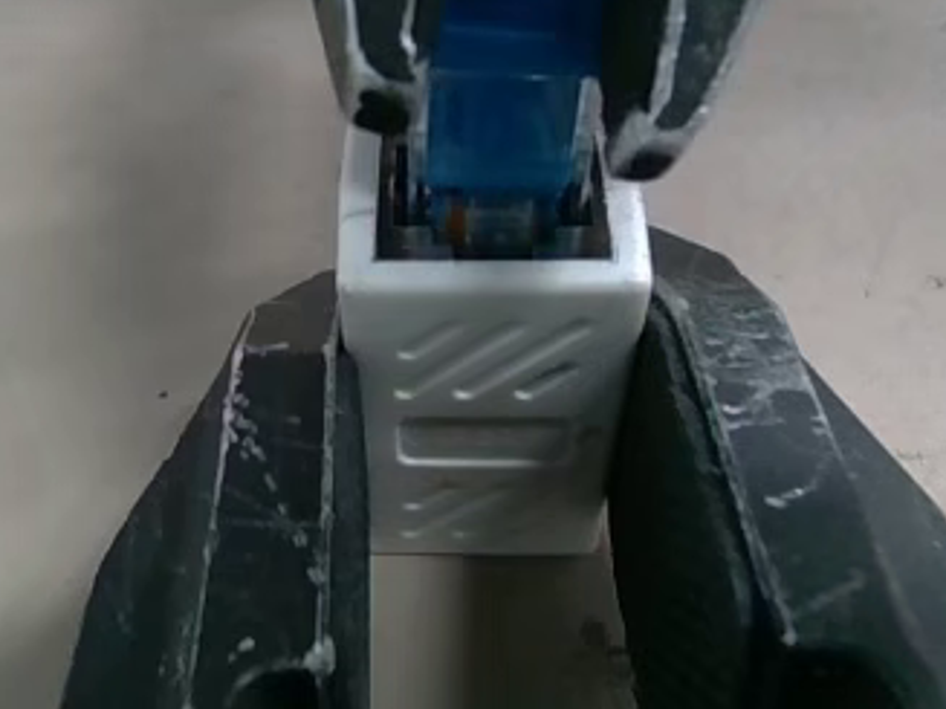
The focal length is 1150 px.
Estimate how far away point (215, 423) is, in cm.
7.2
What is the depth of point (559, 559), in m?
0.094
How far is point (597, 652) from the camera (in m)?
0.089
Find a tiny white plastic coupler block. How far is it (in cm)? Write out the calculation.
Location: (490, 360)
Opposite edges: (342, 339), (632, 350)
Size in pixels = √((632 - 342)² + (350 - 339)²) = 290 px
Actual size ≈ 2.0 cm
Distance = focal length × actual size / size in pixels = 1150 × 2.0 / 290 = 7.9 cm
